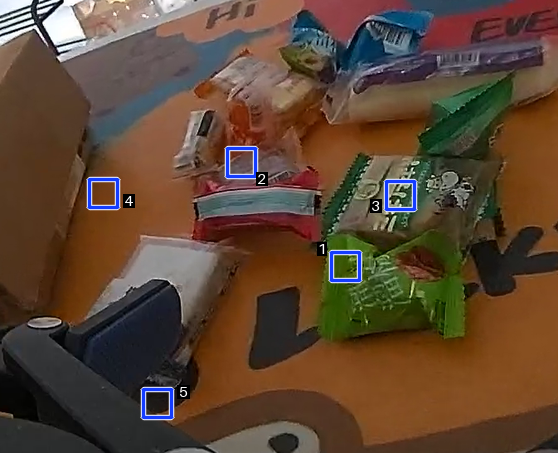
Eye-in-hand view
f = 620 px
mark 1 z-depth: 25.8 centimetres
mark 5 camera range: 27.2 centimetres
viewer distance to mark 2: 33.3 centimetres
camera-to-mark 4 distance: 41.2 centimetres
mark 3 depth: 27.1 centimetres
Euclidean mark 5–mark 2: 13.5 centimetres
